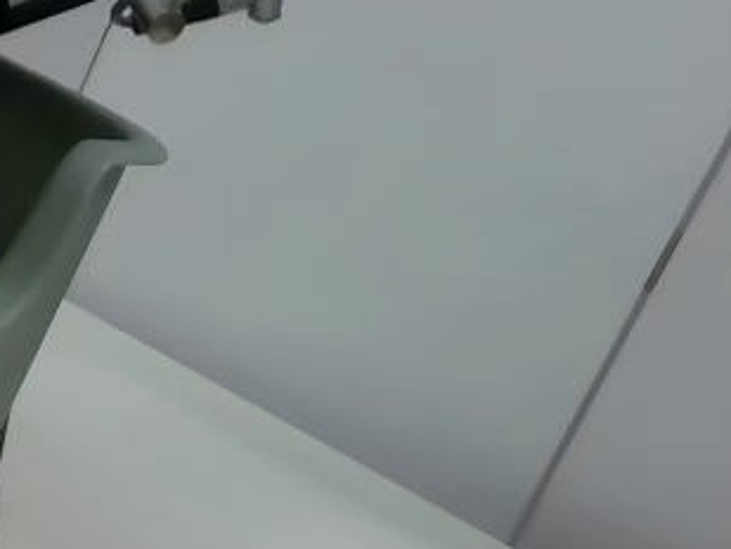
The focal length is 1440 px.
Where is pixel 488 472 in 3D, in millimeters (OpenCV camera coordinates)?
(78, 126, 926)

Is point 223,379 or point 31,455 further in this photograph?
point 223,379

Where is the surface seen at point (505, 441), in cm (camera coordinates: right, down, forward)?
(8.8, 10.6, 92.3)

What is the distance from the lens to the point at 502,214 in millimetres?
914

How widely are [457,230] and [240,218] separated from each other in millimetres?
143

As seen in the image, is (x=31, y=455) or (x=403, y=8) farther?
(x=403, y=8)

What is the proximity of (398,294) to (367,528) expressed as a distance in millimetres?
197

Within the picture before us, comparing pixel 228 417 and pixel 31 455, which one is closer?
pixel 31 455

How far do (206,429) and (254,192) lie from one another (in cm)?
19.4

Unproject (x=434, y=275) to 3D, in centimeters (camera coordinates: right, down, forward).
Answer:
(4.4, 0.1, 92.4)

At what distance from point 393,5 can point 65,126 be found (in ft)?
1.89

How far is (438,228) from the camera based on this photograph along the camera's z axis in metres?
0.92

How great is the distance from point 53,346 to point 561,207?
324 millimetres

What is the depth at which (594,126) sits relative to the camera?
900 millimetres

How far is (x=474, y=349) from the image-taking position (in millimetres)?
923

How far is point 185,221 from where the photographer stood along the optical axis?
953mm

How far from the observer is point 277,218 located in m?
0.94

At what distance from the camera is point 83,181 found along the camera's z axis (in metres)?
0.29

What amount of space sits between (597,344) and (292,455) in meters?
0.21

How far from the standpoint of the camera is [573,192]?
90.5cm

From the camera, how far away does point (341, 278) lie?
36.81 inches
